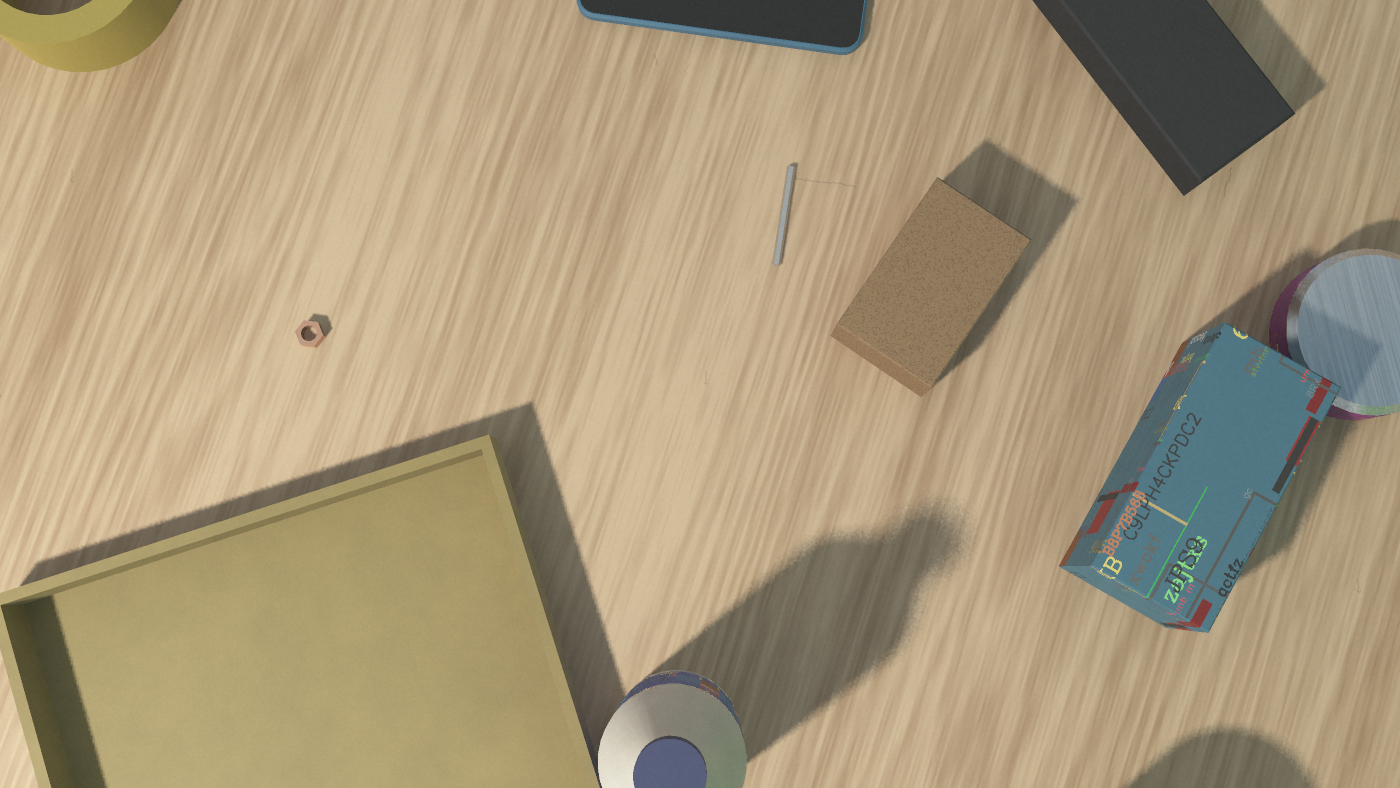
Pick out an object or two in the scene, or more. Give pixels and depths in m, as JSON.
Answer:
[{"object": "nut", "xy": [302, 330], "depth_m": 0.860}]

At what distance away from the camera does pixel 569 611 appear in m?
0.849

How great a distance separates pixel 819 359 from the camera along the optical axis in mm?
863

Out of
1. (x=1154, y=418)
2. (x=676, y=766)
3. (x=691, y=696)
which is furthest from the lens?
(x=1154, y=418)

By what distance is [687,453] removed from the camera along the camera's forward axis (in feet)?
2.815

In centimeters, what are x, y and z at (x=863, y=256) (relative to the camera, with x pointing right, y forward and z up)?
(8.6, 86.9, 7.2)

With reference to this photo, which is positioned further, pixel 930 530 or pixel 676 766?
pixel 930 530

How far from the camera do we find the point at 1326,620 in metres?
0.848

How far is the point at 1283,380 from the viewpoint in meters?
0.788

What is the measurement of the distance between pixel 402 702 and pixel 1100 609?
360mm

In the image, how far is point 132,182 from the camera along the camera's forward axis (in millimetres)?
874

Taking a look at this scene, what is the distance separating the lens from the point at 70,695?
842mm

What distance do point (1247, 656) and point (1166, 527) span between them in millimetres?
114

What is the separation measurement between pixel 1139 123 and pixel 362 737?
0.510 meters

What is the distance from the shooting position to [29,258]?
2.853 feet

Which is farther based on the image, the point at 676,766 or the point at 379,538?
the point at 379,538

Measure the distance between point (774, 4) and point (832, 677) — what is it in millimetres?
354

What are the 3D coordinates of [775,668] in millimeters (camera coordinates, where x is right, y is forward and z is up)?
(39, 846, -140)
